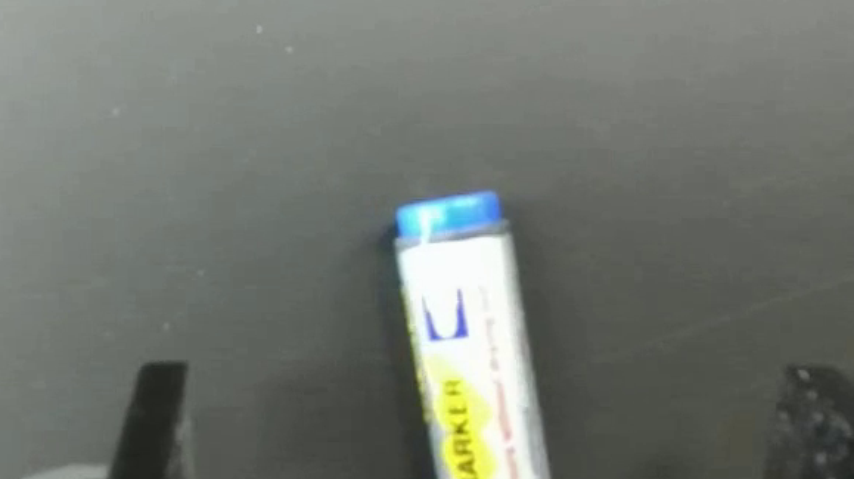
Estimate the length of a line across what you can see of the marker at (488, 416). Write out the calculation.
Real span ~ 1.8 cm
Opposite edges: (429, 426), (538, 408)
Span in the image = sqrt((538 - 429)**2 + (426 - 408)**2) = 110 px
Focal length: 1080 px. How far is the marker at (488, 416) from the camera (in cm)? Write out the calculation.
Depth = focal length * real span / span in the image = 1080 * 1.8 / 110 = 17.7 cm
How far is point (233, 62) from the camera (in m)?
0.185
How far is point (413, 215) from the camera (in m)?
0.180
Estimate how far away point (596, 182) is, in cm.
19.1
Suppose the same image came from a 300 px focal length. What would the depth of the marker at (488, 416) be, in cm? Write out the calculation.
Depth = focal length * real span / span in the image = 300 * 1.8 / 110 = 4.9 cm
